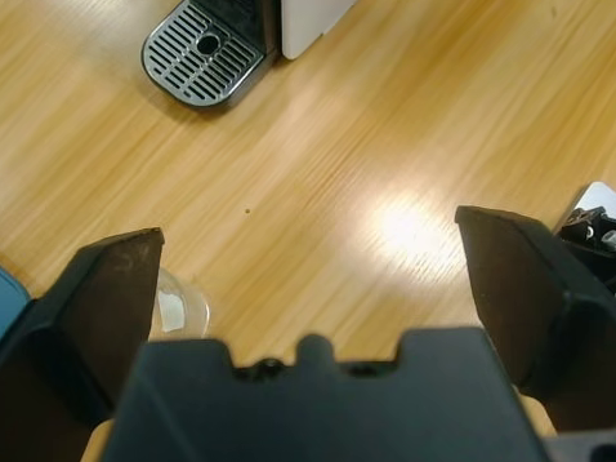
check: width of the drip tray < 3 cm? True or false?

false

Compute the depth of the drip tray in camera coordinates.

Estimated at 31.2 cm.

